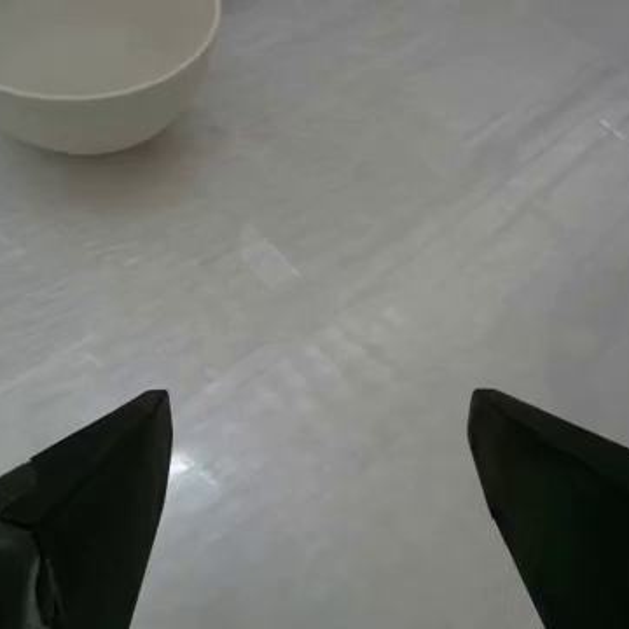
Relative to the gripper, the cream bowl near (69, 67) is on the left.
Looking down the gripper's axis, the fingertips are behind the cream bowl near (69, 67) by twenty-seven centimetres.
